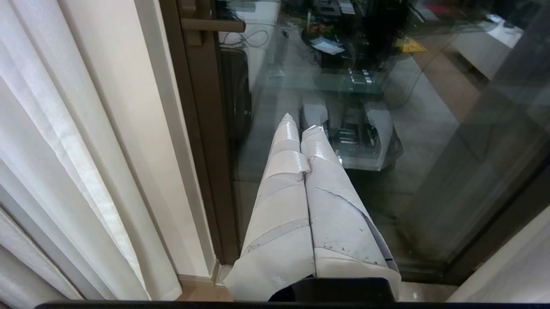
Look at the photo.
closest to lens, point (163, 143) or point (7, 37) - Point (7, 37)
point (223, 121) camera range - 61.3cm
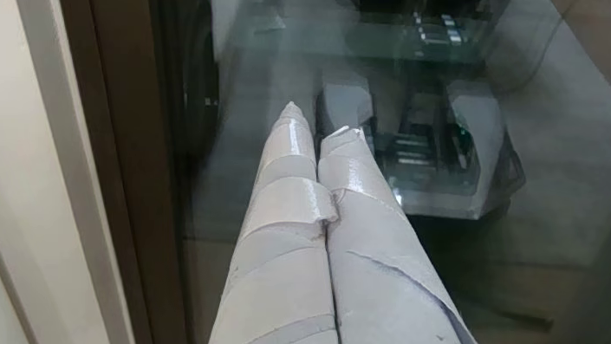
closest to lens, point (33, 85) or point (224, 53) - Point (33, 85)
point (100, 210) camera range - 68.8cm
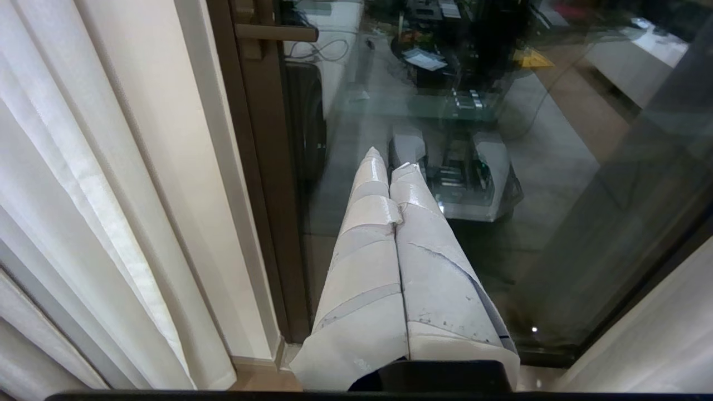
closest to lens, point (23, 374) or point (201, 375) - Point (23, 374)
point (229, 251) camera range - 66.4cm
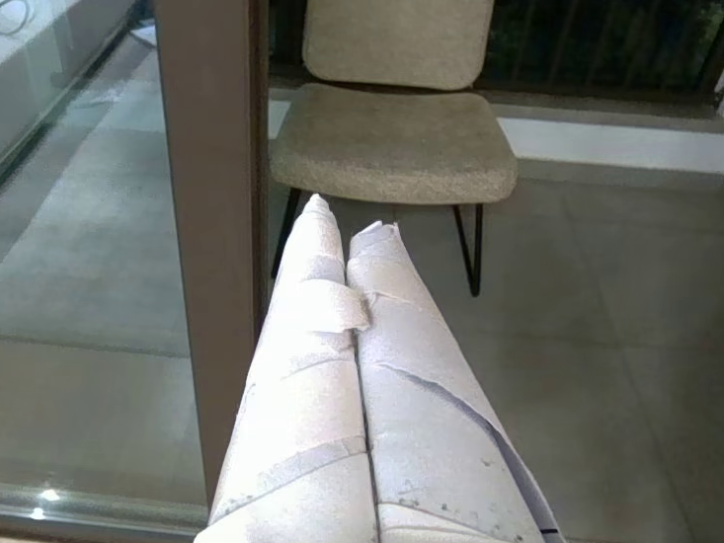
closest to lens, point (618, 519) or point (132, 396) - Point (132, 396)
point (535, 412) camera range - 156.7cm
